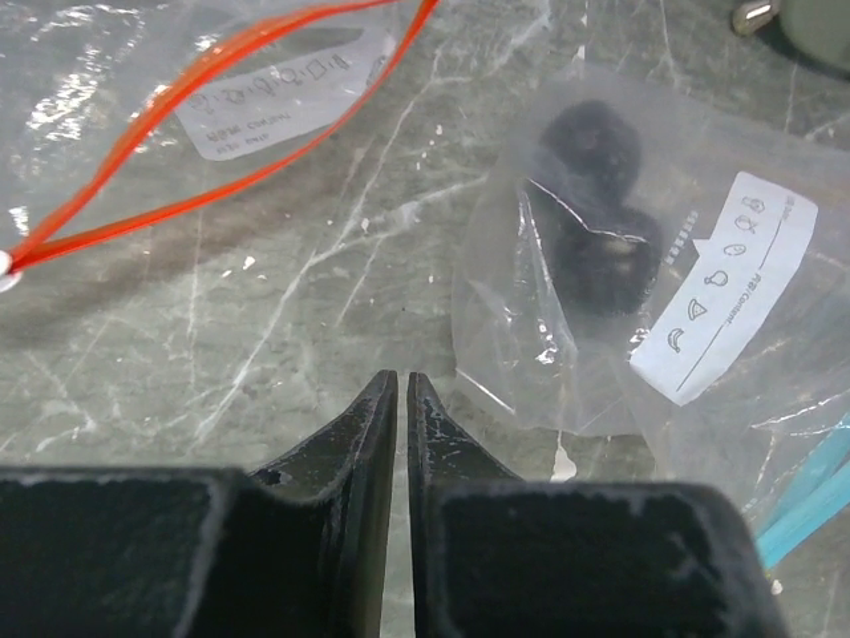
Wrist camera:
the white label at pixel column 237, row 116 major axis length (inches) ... 5
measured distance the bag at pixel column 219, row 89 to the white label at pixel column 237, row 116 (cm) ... 2
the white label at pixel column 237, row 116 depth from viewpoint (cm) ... 28
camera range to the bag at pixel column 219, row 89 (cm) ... 28
